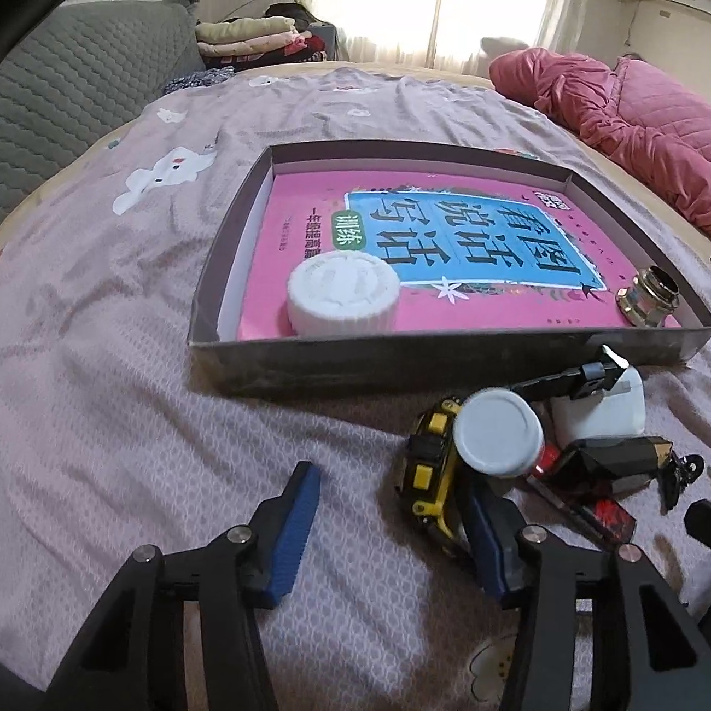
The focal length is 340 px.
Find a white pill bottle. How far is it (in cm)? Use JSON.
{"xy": [499, 431], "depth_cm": 9.5}
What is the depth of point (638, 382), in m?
0.138
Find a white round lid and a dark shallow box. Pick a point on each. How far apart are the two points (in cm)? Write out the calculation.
White round lid: pixel (342, 296), depth ~ 13.2 cm
Dark shallow box: pixel (393, 361), depth ~ 11.8 cm
Difference in the image plane ~ 3.4 cm
Depth difference = 13.2 - 11.8 = 1.4 cm
Distance = sqrt(difference in the image plane**2 + depth difference**2) = sqrt(3.4**2 + 1.4**2) = 3.7 cm
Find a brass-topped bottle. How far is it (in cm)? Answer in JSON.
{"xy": [649, 296], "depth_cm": 15.5}
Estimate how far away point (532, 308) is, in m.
0.165
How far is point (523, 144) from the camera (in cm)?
37.4
